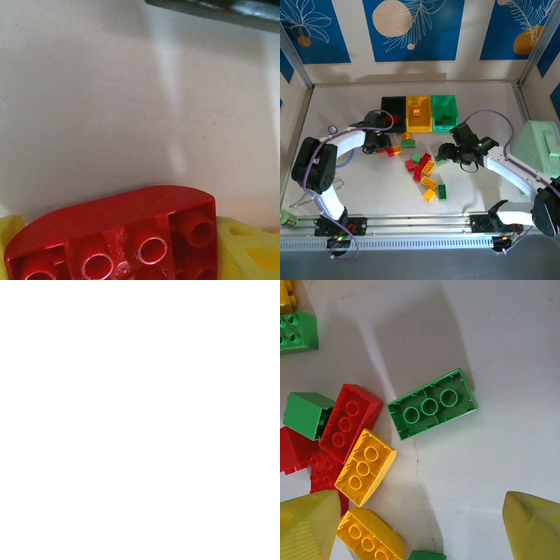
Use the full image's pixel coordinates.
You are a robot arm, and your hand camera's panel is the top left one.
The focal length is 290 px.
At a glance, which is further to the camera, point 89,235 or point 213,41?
point 213,41

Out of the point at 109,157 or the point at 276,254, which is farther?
the point at 109,157

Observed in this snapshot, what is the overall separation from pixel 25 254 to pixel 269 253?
6.2cm

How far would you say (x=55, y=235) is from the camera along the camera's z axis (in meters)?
0.080

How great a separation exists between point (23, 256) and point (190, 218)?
4.9cm

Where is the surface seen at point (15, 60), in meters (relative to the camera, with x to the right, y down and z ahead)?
(-0.038, -0.025, 0.084)

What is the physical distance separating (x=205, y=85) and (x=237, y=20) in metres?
0.033

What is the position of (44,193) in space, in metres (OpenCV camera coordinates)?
(-0.033, 0.019, 0.097)

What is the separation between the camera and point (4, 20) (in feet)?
0.264

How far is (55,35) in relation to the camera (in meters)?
0.086

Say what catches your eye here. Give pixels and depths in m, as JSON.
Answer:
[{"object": "red brick", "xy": [111, 245], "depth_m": 0.081}]

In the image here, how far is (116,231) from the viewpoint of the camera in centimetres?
8.1

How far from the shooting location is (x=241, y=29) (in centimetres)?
10.5

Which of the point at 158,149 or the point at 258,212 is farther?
the point at 258,212

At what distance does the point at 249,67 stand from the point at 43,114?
0.255 feet

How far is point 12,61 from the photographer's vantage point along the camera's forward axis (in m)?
0.084

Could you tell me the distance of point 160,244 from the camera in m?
0.084

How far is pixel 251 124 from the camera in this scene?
0.116 metres
